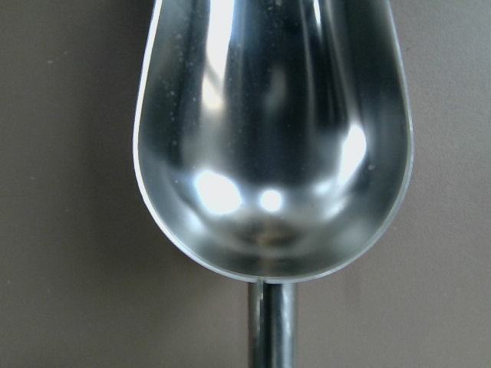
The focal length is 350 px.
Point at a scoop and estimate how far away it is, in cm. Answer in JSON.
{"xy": [273, 138], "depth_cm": 14.8}
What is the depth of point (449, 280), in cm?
17.7
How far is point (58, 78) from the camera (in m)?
0.157
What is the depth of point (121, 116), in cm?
16.1
